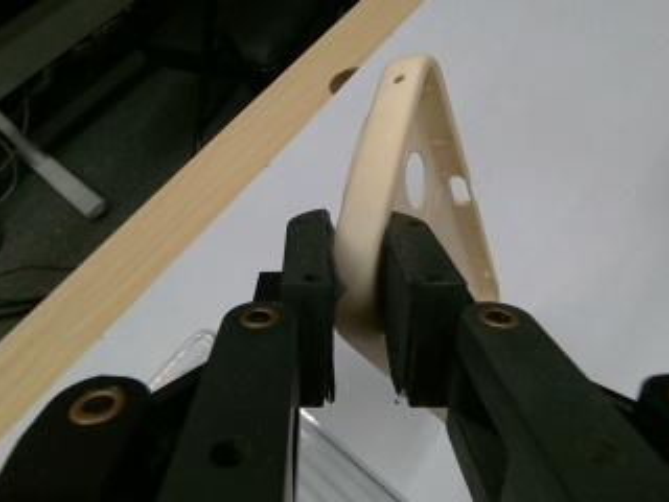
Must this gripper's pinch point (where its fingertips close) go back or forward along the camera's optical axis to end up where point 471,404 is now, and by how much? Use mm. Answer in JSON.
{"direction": "back", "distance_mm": 37}

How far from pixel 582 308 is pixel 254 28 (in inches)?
34.04

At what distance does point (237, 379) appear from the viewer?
0.203 feet

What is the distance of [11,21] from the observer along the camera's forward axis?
1.250m

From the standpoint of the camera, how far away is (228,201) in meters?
0.423

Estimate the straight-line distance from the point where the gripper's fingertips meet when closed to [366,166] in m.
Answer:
0.028

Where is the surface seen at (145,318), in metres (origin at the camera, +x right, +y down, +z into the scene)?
(-0.146, 0.053, 0.348)

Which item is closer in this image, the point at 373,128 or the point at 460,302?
the point at 460,302

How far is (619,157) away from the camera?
0.348 metres

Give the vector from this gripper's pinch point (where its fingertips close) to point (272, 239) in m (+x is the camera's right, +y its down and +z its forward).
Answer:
(-0.057, -0.017, 0.252)

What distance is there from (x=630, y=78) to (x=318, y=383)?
43.1 cm

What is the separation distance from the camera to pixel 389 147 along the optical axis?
11.2 centimetres

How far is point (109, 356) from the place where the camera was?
336 mm

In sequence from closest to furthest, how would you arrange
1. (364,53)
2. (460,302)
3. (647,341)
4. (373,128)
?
1. (460,302)
2. (373,128)
3. (647,341)
4. (364,53)

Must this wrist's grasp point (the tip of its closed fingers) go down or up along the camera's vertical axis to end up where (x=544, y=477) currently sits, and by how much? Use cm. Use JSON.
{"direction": "down", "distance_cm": 1.8}

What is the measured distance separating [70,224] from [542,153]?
134.9 cm

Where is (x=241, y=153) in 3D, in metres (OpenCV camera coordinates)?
(-0.093, -0.098, 0.454)

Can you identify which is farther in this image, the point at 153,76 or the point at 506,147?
the point at 153,76

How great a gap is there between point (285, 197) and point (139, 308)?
148mm

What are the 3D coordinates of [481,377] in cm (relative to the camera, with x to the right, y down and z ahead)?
(2.2, 1.9, 6.9)

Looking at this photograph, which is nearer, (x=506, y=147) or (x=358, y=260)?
(x=358, y=260)

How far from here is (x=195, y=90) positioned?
1.538m

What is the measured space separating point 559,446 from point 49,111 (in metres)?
1.988

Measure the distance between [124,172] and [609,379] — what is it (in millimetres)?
1419

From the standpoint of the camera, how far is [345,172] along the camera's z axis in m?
0.389

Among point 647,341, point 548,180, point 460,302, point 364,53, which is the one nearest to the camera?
point 460,302

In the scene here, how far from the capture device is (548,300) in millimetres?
300
